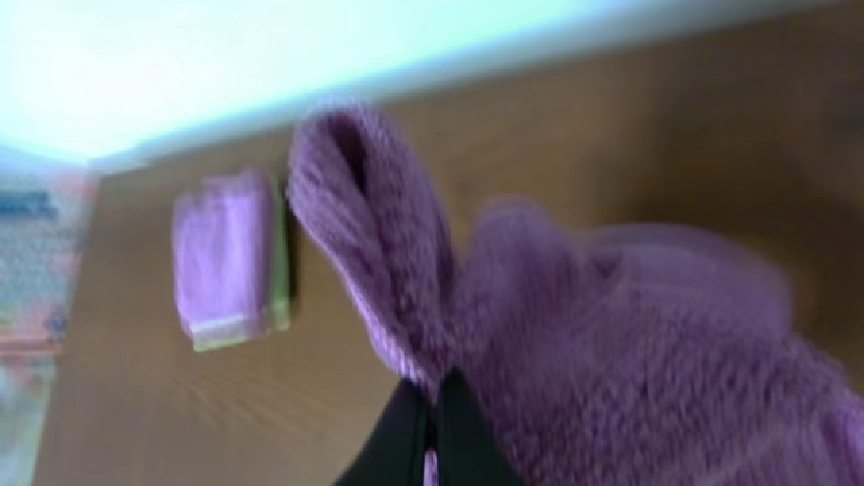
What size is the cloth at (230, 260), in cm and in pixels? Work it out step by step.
Physical span ~ 18.9 cm
Endpoints: (226, 177), (234, 342)
Span in pixels = sqrt((234 - 226)**2 + (342 - 177)**2) = 165 px
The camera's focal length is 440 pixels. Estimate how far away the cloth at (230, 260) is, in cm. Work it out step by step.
Distance = focal length * physical span / span in pixels = 440 * 18.9 / 165 = 50.4 cm
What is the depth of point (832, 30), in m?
0.247
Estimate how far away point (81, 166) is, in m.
0.857
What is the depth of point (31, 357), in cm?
83.9
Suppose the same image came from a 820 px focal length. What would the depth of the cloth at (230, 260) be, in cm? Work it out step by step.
Distance = focal length * physical span / span in pixels = 820 * 18.9 / 165 = 93.9 cm
